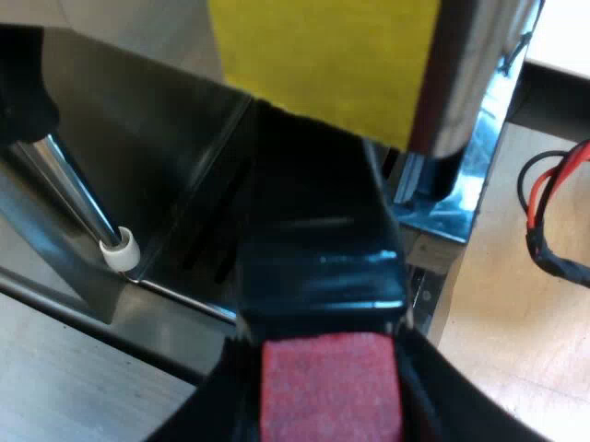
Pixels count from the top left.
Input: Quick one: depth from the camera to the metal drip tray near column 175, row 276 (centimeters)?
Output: ~24.1 cm
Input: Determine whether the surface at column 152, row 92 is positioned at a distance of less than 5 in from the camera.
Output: nope
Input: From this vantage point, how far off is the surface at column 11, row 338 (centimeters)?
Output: ~23.3 cm
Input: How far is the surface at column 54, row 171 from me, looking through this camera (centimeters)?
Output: ~16.0 cm
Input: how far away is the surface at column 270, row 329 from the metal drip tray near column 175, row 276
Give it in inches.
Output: ~6.6 in
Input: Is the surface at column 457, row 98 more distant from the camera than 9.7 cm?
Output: nope
